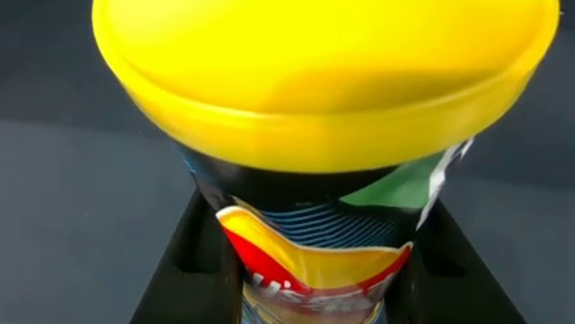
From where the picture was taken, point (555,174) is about 11.3 inches away.
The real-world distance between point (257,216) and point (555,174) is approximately 11.2 inches.
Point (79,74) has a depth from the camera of 13.0 inches.
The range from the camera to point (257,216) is 2.5 inches.
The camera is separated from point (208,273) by 3.2 inches.
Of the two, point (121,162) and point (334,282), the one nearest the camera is point (334,282).
